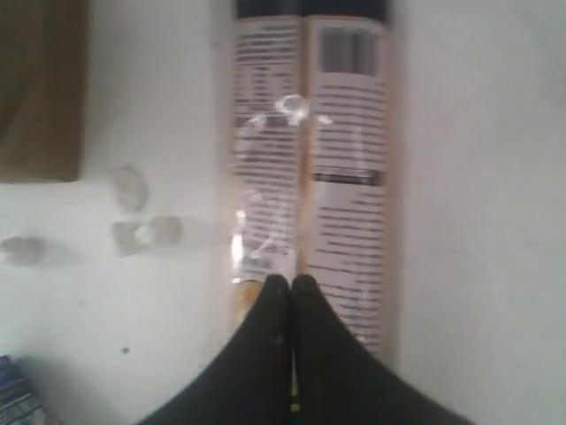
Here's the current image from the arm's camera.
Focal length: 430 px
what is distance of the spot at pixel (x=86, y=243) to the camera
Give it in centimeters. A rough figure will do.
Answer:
29 cm
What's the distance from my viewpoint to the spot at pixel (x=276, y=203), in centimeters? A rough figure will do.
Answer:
24 cm
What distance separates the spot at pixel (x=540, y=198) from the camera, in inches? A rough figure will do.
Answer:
9 in
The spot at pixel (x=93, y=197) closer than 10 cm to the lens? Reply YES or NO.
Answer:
NO
